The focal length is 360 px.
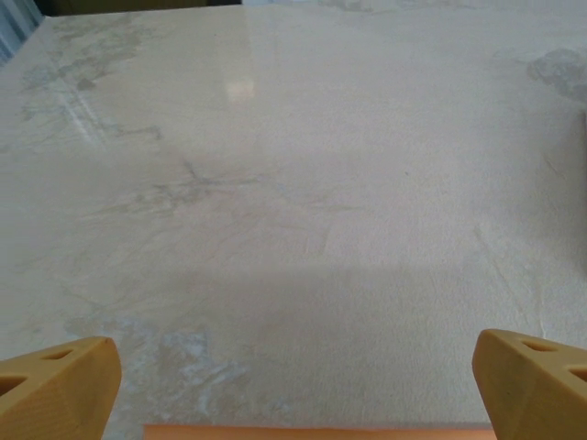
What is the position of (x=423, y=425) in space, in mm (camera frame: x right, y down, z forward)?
(53, 83, 141)

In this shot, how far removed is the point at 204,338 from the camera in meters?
0.168

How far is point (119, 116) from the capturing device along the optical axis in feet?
0.898

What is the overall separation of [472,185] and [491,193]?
0.036 feet

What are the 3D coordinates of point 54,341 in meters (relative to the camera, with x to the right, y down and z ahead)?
(-0.114, 0.060, 0.171)

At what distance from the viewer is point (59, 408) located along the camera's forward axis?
7.3 centimetres

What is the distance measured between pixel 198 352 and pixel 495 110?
0.818 feet

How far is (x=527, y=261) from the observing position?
0.181m

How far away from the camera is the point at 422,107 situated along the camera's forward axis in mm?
258

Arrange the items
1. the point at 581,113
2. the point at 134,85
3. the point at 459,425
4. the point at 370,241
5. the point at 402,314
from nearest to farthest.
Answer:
the point at 459,425, the point at 402,314, the point at 370,241, the point at 581,113, the point at 134,85

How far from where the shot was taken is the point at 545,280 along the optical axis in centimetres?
17.4

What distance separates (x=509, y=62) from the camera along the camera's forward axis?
0.933 feet

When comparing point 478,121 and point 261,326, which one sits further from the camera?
point 478,121

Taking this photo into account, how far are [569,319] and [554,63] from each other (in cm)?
22.1

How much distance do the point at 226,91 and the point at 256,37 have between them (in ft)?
0.283

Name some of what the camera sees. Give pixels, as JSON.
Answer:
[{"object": "thin orange strip", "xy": [312, 431]}]

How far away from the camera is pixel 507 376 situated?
8.0 cm

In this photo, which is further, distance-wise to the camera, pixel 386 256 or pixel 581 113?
pixel 581 113
